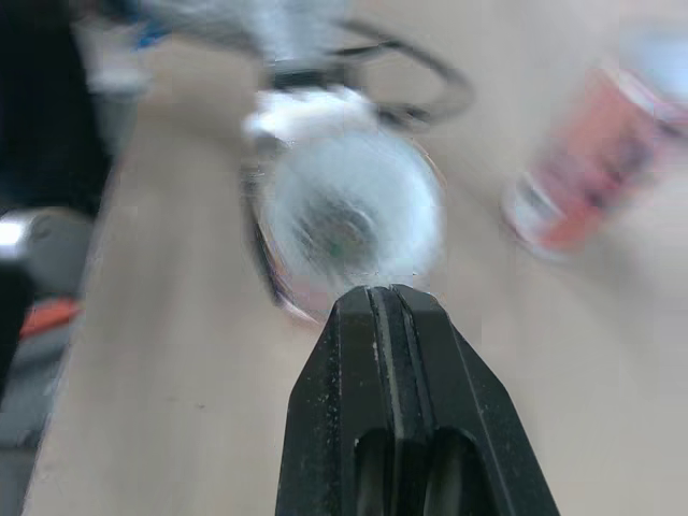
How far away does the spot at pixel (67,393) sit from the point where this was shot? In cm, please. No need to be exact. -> I'd estimate 23 centimetres.
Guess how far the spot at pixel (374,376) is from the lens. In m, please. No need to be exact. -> Roughly 0.06 metres.
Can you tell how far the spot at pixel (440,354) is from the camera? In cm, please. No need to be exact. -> The camera is 7 centimetres from the spot at pixel (440,354).
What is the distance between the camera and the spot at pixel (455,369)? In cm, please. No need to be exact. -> Roughly 6 centimetres from the viewpoint.
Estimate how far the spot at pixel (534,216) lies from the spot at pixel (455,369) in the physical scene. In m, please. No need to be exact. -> It's about 0.28 metres.
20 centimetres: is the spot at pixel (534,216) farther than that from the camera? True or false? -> True.
